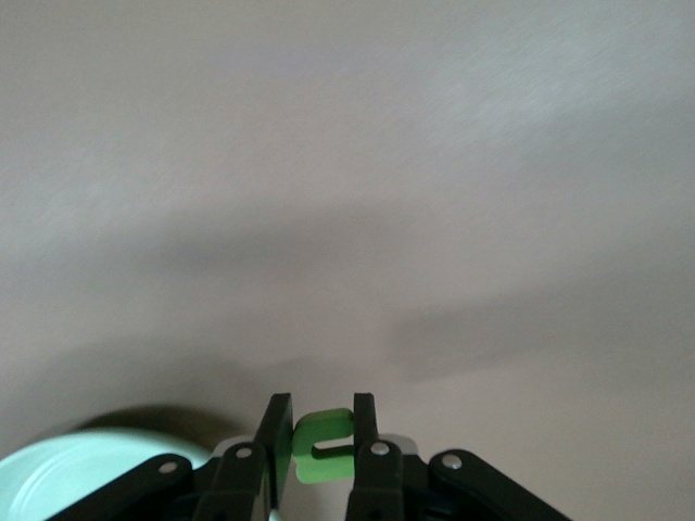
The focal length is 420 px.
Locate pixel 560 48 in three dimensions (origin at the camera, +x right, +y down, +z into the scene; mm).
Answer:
(99, -100, 195)

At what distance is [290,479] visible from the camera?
9.72 inches

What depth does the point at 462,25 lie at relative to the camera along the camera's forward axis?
0.195 m

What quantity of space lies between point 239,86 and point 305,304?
0.376ft

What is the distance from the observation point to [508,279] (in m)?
0.218

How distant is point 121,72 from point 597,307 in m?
0.270

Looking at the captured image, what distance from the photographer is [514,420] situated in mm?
235

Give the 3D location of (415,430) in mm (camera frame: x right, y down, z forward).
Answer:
(37, 96, 238)

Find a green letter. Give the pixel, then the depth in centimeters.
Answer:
[320,445], 15.8 centimeters

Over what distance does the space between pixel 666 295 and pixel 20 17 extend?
0.351 metres

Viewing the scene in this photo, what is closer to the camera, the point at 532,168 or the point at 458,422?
the point at 532,168

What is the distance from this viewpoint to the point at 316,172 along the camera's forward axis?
0.211 metres

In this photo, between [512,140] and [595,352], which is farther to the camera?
[595,352]

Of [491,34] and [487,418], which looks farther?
[487,418]

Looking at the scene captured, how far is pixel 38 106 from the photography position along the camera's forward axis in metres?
0.209

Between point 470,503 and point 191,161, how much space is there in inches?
7.53

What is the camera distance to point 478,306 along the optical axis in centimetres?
22.2

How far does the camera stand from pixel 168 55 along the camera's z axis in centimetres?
20.2
